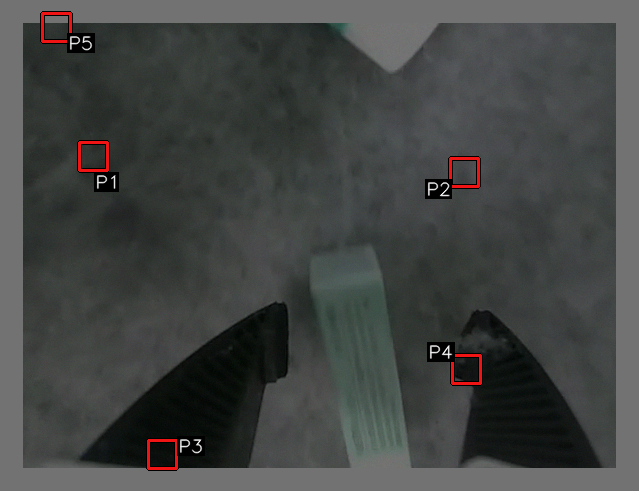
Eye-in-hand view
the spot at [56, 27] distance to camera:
106 millimeters
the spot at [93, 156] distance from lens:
115 millimeters
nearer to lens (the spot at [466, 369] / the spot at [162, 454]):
The spot at [162, 454]
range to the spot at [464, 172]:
116 millimeters
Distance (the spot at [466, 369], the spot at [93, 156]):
97 millimeters
